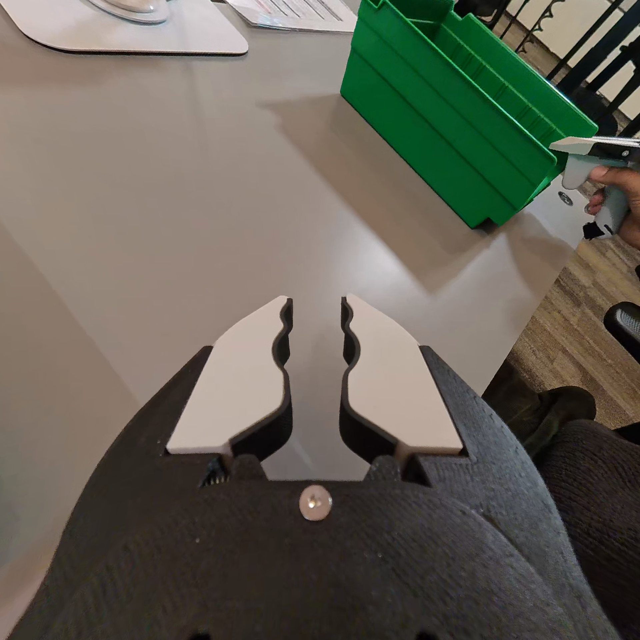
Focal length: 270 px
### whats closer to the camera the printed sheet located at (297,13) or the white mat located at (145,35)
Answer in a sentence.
Comparing the printed sheet located at (297,13) with the white mat located at (145,35), the nearer to the camera is the white mat.

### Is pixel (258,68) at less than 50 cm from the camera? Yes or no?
Yes.

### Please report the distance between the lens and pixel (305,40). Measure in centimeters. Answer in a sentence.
Pixel (305,40) sits 40.7 cm from the camera.

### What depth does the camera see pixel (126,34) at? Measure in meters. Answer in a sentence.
Pixel (126,34) lies at roughly 0.273 m from the camera.

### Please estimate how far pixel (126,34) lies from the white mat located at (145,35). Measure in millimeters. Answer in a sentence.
The Euclidean distance from pixel (126,34) to the white mat located at (145,35) measures 19 mm.

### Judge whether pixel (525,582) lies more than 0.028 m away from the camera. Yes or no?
Yes.

